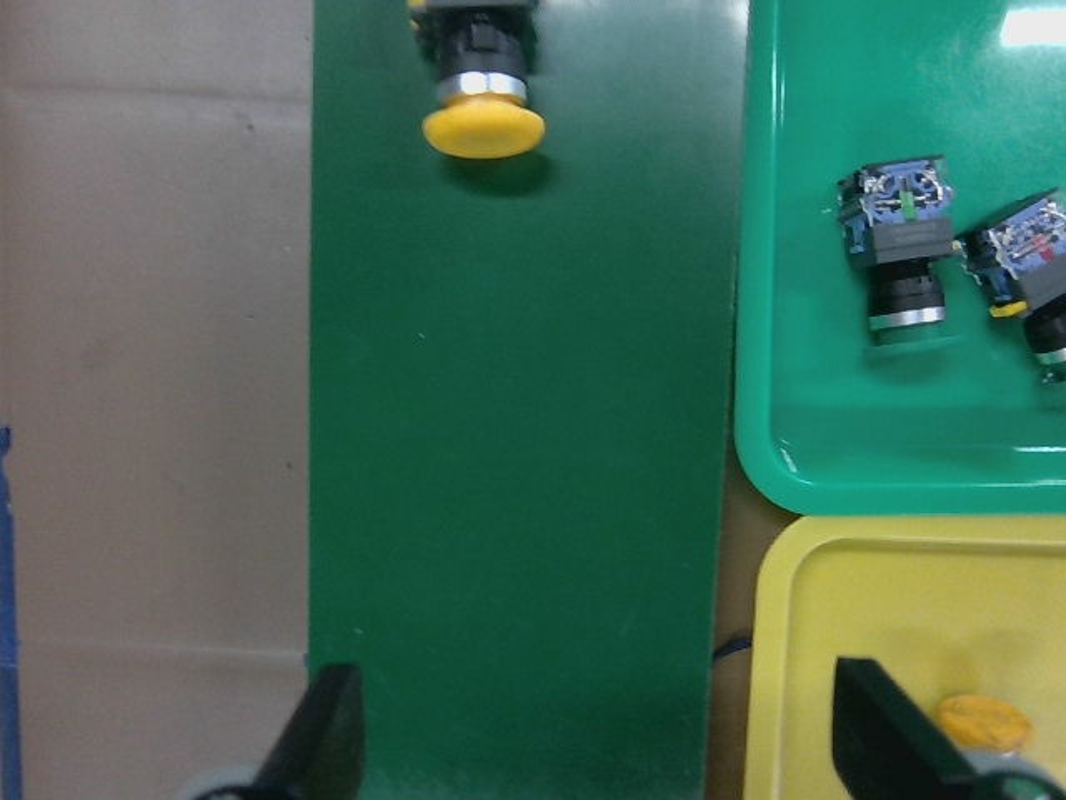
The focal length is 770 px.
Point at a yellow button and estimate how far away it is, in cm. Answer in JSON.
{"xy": [483, 125], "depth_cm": 24.3}
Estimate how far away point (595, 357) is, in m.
0.27
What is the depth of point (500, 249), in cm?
26.6
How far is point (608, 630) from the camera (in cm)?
28.2
